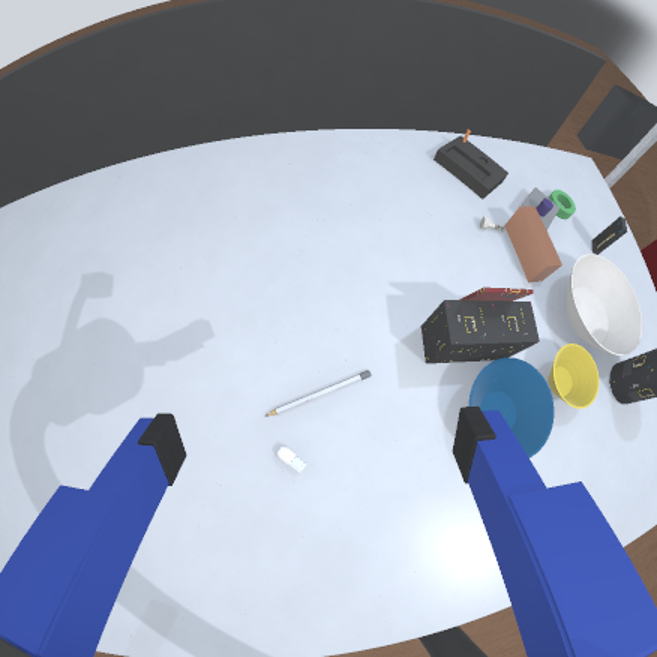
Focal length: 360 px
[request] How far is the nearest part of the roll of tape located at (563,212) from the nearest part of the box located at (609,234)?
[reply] approximately 6 centimetres
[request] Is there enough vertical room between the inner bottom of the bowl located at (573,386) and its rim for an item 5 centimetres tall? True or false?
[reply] false
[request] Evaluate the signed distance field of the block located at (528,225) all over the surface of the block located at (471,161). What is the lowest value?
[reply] approximately 5 centimetres
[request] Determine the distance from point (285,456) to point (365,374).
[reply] approximately 13 centimetres
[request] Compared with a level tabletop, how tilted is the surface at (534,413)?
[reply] approximately 51 degrees
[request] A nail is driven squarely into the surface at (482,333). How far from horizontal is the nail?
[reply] approximately 90 degrees
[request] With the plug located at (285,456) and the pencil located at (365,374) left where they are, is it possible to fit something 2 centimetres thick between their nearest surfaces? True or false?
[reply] true
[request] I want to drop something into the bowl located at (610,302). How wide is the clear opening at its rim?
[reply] approximately 15 centimetres
